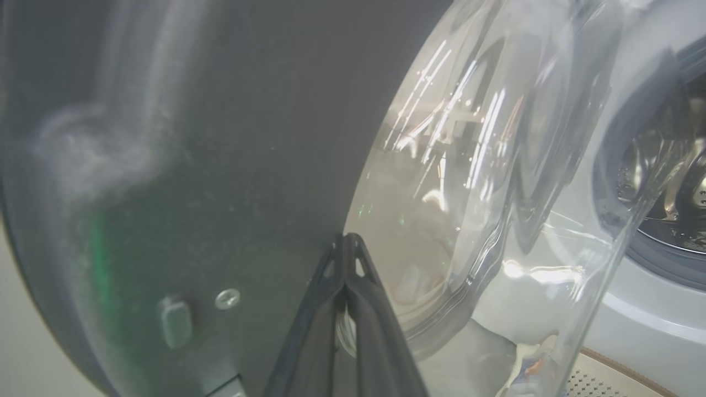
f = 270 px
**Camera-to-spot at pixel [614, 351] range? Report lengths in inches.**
16.2 inches.

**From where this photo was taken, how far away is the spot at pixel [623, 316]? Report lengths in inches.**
15.7 inches.

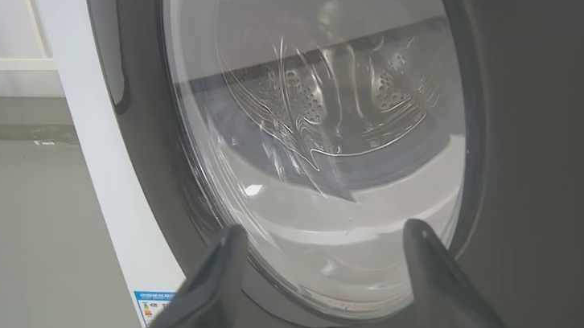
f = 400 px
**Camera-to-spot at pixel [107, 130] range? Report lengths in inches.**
18.4 inches.

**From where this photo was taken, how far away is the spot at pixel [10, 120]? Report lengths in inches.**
48.3 inches.

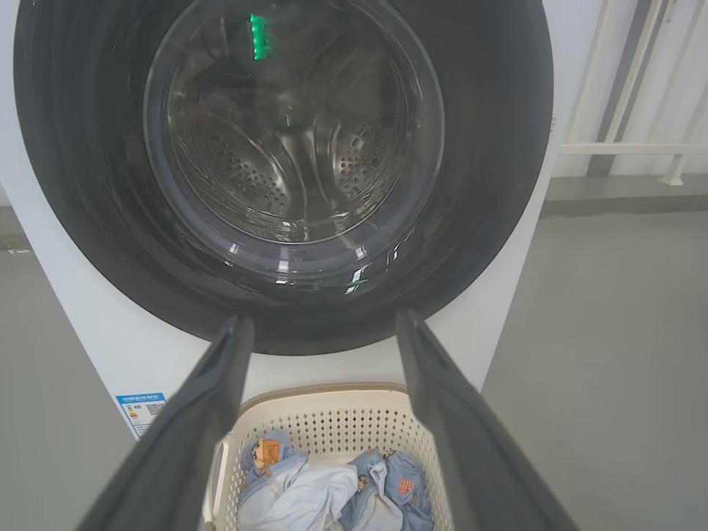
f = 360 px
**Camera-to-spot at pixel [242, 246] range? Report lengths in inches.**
16.9 inches.

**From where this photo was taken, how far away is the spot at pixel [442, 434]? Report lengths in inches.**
3.1 inches.

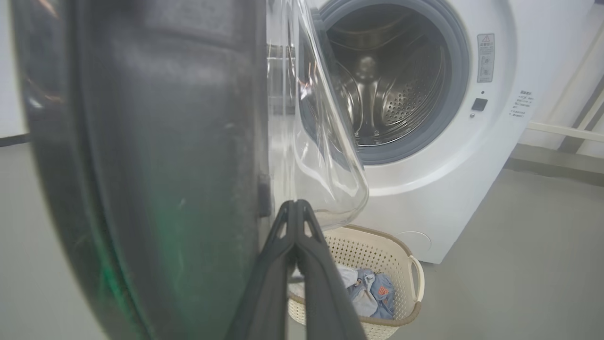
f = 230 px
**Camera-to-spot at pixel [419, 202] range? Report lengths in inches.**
21.4 inches.

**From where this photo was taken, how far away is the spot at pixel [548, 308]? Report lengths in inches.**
21.6 inches.

